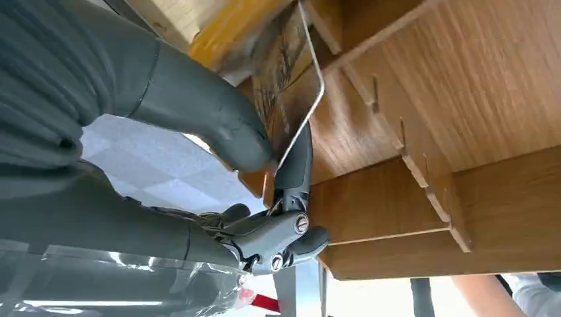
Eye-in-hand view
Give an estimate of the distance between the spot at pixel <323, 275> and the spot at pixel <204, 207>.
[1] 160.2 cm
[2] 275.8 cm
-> 1
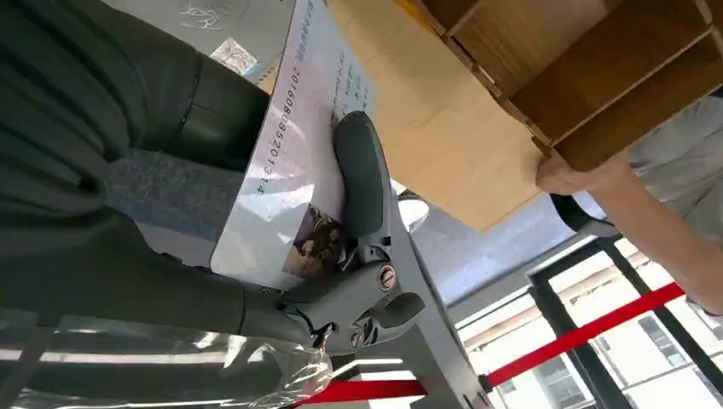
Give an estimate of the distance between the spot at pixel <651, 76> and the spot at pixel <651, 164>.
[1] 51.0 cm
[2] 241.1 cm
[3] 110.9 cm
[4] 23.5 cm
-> 1
